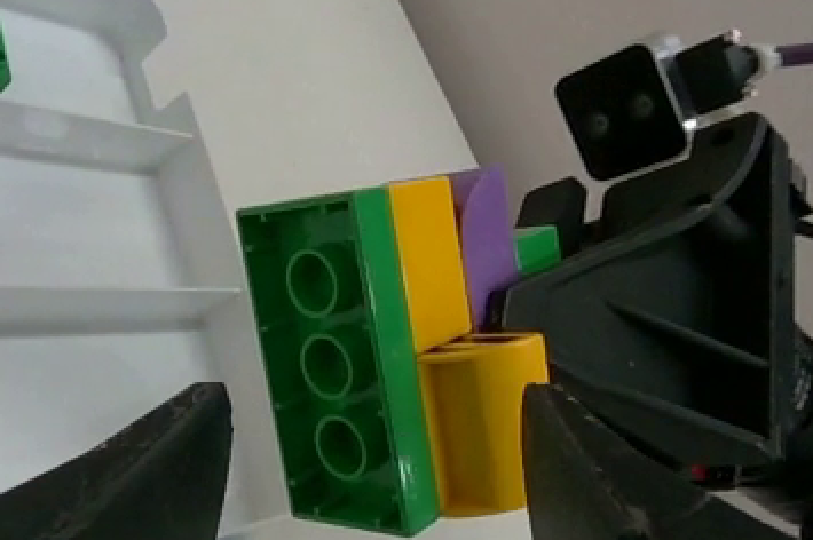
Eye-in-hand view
Q: Would the gripper have to move left to line up with the purple brick at pixel column 486, row 227? (Y/N)
A: N
Q: Would the yellow brick at pixel column 424, row 216 come within reach after the fingertips travel 0.021m straight toward it? (Y/N)
A: N
Q: Would the fingertips end up beyond the purple brick at pixel column 486, row 227 if the gripper moved forward exactly 0.08m? (Y/N)
A: Y
